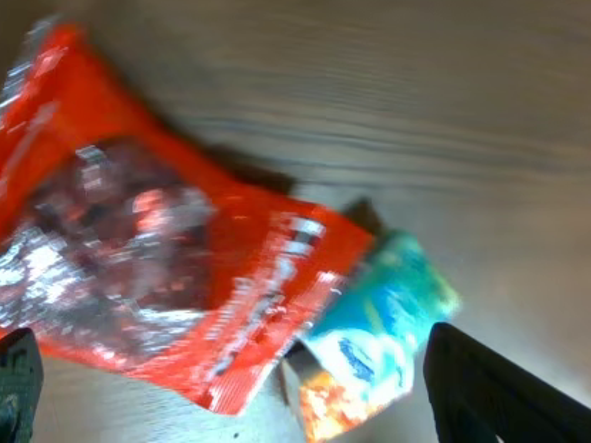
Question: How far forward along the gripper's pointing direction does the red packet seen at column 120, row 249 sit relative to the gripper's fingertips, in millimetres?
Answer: 62 millimetres

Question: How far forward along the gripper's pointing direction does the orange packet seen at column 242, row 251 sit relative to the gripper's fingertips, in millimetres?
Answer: 83 millimetres

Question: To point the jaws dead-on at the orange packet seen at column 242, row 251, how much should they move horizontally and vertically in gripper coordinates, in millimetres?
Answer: right: 3 millimetres; down: 31 millimetres

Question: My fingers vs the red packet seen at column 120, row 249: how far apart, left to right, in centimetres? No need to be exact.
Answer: left: 4 centimetres

